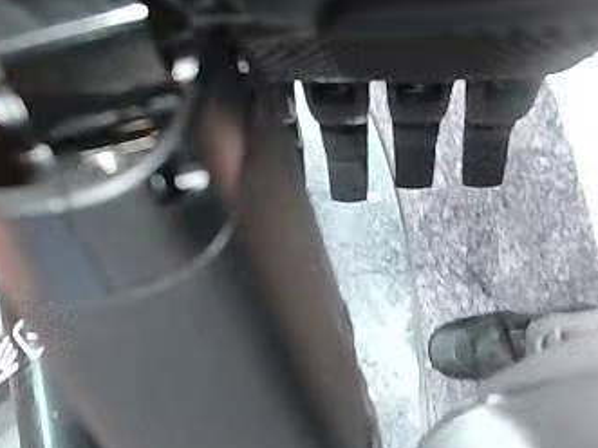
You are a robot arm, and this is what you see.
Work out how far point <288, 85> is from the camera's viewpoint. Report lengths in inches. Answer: Maybe 3.1 inches.
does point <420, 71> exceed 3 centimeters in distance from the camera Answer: yes
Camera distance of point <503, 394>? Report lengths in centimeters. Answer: 11.8 centimeters from the camera.
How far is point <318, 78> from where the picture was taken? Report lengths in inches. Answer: I'd say 2.9 inches.
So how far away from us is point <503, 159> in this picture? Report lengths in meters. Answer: It's about 0.139 meters away.
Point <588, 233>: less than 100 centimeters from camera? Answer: yes
